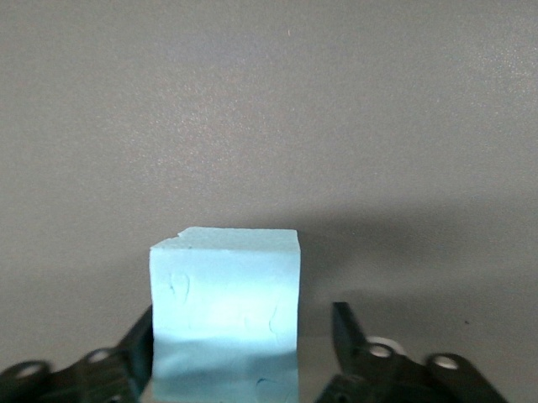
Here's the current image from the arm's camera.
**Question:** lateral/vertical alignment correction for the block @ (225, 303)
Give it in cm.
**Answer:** The offset is 0.6 centimeters left and 3.2 centimeters up.

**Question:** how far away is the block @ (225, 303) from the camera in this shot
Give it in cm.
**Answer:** Close to 11.5 centimeters.

